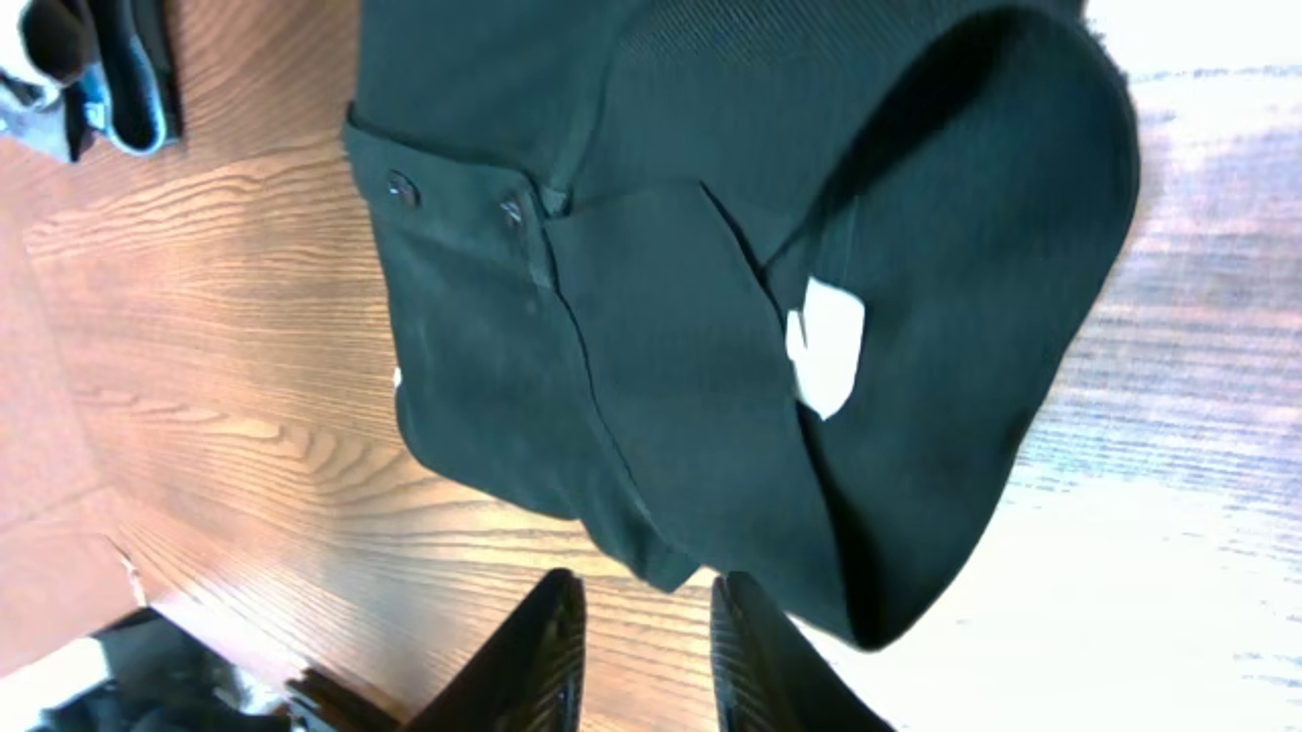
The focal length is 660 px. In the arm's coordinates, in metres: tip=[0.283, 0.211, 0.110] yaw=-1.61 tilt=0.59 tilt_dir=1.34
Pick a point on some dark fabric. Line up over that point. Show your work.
Dark fabric: at (635, 159)
Where the gripper would land: (843, 409)
Offset right in the image ≈ -0.058 m
Offset up in the image ≈ 0.059 m
Image right, in the arm's axes = (cos(yaw), sin(yaw)) = (cos(-1.61), sin(-1.61)) = (-0.039, -0.999)
Image up, in the arm's axes = (-sin(yaw), cos(yaw)) = (0.999, -0.039)
Move = offset right * image right + offset up * image up = -0.058 * (-0.039, -0.999) + 0.059 * (0.999, -0.039) = (0.061, 0.056) m
New position = tip + move = (0.283, 0.211) + (0.061, 0.056) = (0.344, 0.267) m
Distance to move = sqrt(0.061^2 + 0.056^2) = 0.083 m
Lined up to begin with (within 0.02 m)? 0.083 >= 0.02, so no
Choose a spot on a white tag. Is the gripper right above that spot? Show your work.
White tag: at (824, 326)
Where the gripper would land: (843, 409)
Offset right in the image ≈ -0.006 m
Offset up in the image ≈ 0.020 m
Image right, in the arm's axes = (cos(yaw), sin(yaw)) = (cos(-1.61), sin(-1.61)) = (-0.039, -0.999)
Image up, in the arm's axes = (-sin(yaw), cos(yaw)) = (0.999, -0.039)
Move = offset right * image right + offset up * image up = -0.006 * (-0.039, -0.999) + 0.020 * (0.999, -0.039) = (0.020, 0.005) m
New position = tip + move = (0.283, 0.211) + (0.020, 0.005) = (0.303, 0.216) m
Distance to move = sqrt(0.020^2 + 0.005^2) = 0.021 m
Lined up (within 0.02 m)? 0.021 >= 0.02, so no
